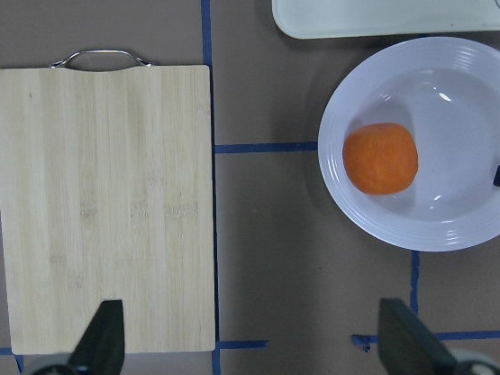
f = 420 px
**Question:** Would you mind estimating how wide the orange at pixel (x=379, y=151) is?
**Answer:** 7.7 cm

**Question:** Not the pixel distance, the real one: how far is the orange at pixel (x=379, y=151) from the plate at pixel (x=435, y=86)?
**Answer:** 9.7 cm

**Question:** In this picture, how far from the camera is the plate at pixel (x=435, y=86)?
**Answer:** 45.4 cm

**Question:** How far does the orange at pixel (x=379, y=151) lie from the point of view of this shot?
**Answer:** 44.4 cm

